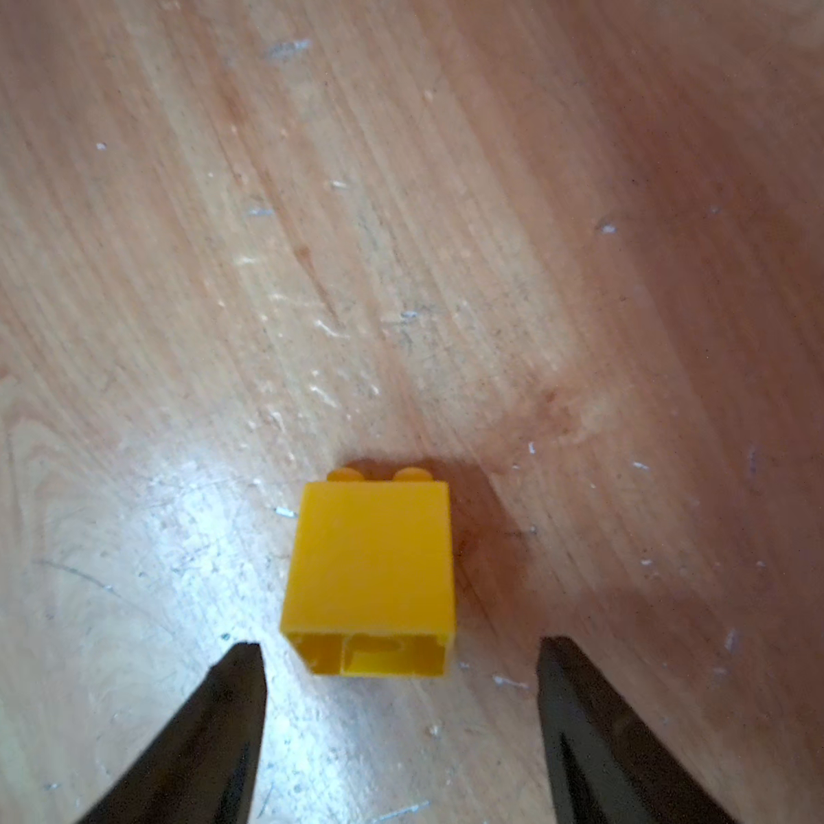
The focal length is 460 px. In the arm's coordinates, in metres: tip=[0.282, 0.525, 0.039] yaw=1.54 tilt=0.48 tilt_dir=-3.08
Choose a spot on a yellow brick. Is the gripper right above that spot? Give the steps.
Yellow brick: pixel (368, 557)
Where the gripper would land: (407, 621)
Offset right in the image ≈ -0.006 m
Offset up in the image ≈ 0.023 m
Image right, in the arm's axes = (cos(yaw), sin(yaw)) = (cos(1.54), sin(1.54)) = (0.031, 1.000)
Image up, in the arm's axes = (-sin(yaw), cos(yaw)) = (-1.000, 0.031)
Move = offset right × image right + offset up × image up = -0.006 × (0.031, 1.000) + 0.023 × (-1.000, 0.031) = (-0.023, -0.005) m
New position = tip + move = (0.282, 0.525) + (-0.023, -0.005) = (0.259, 0.520) m
Length of the move = √((-0.023)² + (-0.005)²) = 0.024 m
Lined up (within 0.02 m)? 0.024 ≥ 0.02, so no
